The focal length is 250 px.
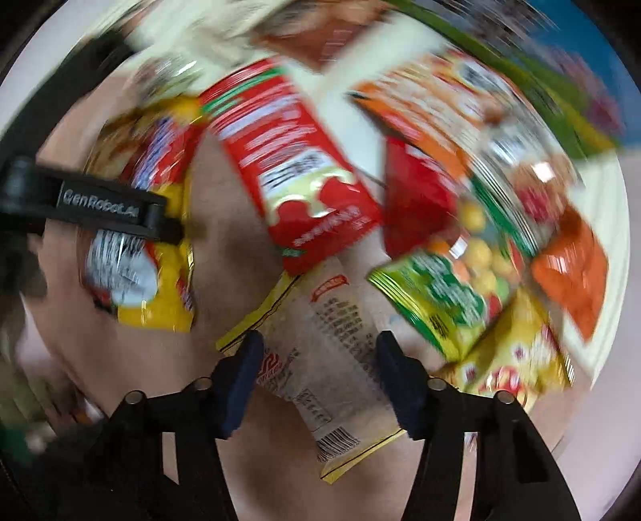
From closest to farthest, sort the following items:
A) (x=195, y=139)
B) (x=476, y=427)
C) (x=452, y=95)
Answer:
(x=476, y=427) < (x=452, y=95) < (x=195, y=139)

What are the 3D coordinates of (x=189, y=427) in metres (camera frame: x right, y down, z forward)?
(-0.037, 0.045, 0.054)

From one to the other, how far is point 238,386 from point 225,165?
0.413 feet

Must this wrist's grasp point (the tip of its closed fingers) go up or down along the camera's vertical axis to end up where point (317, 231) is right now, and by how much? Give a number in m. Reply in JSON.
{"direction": "up", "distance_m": 0.058}

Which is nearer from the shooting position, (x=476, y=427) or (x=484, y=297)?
(x=476, y=427)

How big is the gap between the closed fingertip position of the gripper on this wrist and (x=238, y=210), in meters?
0.088

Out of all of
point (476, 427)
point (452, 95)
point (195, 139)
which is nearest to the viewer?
point (476, 427)

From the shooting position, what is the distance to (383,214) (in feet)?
0.425

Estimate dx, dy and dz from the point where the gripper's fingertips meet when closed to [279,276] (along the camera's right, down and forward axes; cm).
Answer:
(-2.2, -3.4, 0.6)

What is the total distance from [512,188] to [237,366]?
17.6 centimetres

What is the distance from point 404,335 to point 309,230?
0.259 feet

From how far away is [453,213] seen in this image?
118mm

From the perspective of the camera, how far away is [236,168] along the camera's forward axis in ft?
0.436

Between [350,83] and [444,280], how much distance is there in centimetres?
13.0

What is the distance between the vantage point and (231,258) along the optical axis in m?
0.138

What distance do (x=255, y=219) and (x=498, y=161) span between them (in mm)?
155

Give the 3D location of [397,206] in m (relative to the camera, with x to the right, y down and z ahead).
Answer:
(0.044, -0.035, 0.126)

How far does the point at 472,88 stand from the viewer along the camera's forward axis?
0.105 meters

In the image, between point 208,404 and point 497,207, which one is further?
point 497,207

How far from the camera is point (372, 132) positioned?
0.124m

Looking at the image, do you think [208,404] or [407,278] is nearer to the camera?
[208,404]

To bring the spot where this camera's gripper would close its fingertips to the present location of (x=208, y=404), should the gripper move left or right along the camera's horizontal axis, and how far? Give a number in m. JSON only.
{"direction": "left", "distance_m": 0.037}

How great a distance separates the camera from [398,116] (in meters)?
0.117

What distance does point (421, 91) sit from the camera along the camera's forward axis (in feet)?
0.366

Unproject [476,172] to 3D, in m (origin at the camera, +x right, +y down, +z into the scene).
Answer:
(0.094, -0.059, 0.114)

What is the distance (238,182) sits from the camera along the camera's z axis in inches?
5.41

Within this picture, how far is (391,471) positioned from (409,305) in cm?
11.4
